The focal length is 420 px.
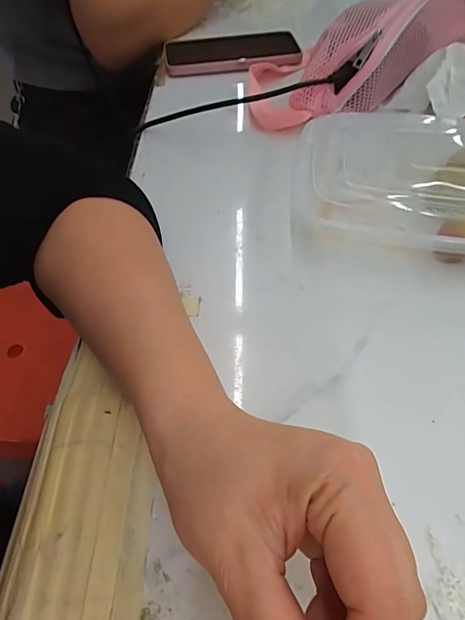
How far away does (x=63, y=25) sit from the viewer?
1.847ft

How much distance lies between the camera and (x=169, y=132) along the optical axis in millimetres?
419

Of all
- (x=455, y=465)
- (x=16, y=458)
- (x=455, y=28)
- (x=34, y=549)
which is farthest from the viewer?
(x=16, y=458)

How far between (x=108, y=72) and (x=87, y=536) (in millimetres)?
598

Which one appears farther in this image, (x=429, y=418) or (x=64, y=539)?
(x=429, y=418)

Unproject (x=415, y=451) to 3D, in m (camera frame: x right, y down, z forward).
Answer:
(0.103, 0.079, 0.235)

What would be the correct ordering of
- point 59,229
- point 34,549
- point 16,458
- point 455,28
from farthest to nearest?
point 16,458 > point 455,28 > point 59,229 > point 34,549

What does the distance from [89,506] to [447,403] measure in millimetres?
210

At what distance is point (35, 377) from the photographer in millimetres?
619

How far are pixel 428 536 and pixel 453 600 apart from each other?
0.027m

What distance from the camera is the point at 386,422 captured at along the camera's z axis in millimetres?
244

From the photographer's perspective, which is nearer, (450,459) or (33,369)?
(450,459)

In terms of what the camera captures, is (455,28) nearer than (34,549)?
No

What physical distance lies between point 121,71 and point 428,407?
575 mm

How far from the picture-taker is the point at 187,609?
0.194 meters

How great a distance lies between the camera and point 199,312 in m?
0.294

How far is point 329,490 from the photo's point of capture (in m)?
0.137

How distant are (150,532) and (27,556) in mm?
60

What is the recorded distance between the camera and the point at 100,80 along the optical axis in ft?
2.042

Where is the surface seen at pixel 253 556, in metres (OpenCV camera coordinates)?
(0.007, 0.082, 0.138)

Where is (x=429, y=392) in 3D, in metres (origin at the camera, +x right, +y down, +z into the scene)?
(0.119, 0.050, 0.253)

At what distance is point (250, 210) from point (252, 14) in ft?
1.383

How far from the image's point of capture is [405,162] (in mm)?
355
